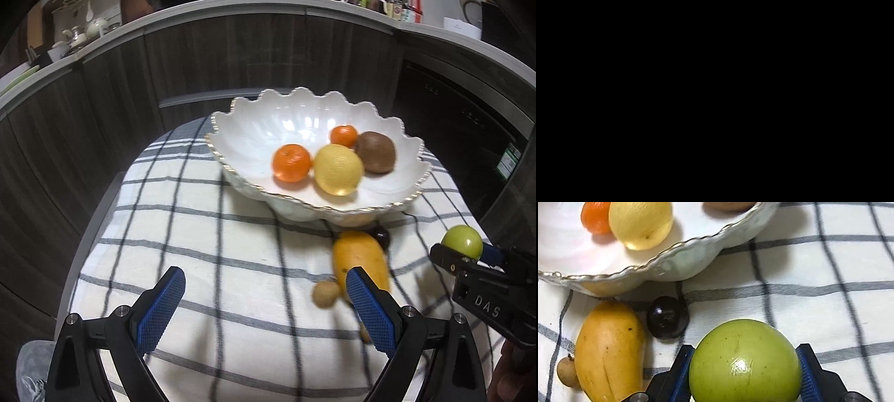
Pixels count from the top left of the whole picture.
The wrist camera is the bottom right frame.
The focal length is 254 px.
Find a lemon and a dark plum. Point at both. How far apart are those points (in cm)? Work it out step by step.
Lemon: at (641, 220), depth ~ 17.2 cm
Dark plum: at (668, 318), depth ~ 15.6 cm
Offset in the image plane ~ 7.4 cm
Depth offset = 17.2 - 15.6 = 1.6 cm
Total distance = sqrt(offset in the image plane**2 + depth offset**2) = sqrt(7.4**2 + 1.6**2) = 7.6 cm
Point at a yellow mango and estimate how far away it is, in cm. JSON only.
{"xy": [608, 354], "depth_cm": 12.7}
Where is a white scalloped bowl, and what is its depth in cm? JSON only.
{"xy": [548, 244], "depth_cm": 18.4}
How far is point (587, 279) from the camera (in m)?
0.116
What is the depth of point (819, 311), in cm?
17.5
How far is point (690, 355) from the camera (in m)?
0.105
